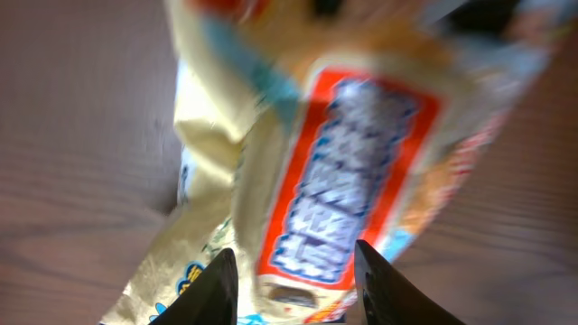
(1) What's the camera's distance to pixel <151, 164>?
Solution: approximately 14.4 centimeters
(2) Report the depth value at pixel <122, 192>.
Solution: approximately 15.3 centimeters
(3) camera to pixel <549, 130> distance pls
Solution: approximately 13.7 centimeters
